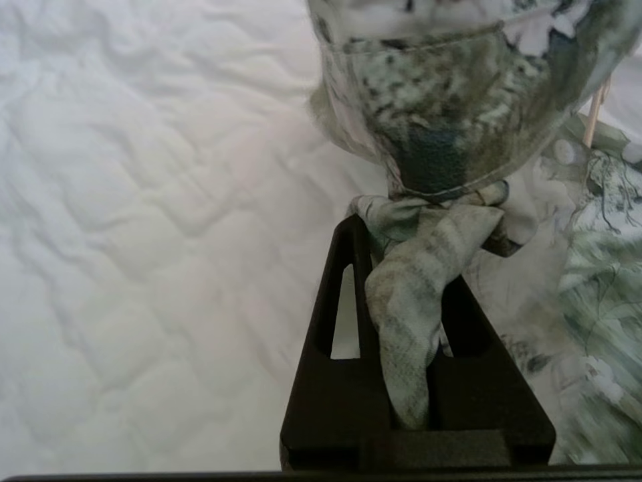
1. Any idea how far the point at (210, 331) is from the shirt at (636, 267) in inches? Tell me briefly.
roughly 14.6 inches
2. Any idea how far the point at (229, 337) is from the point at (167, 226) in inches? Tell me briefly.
roughly 4.8 inches
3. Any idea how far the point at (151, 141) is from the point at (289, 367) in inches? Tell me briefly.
roughly 10.3 inches
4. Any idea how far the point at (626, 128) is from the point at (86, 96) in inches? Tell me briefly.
roughly 21.4 inches
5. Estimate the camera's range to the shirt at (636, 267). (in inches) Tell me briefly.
Its depth is about 13.9 inches.
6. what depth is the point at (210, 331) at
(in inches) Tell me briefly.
Roughly 14.8 inches.
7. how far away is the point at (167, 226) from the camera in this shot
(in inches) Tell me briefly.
I'd say 16.1 inches.
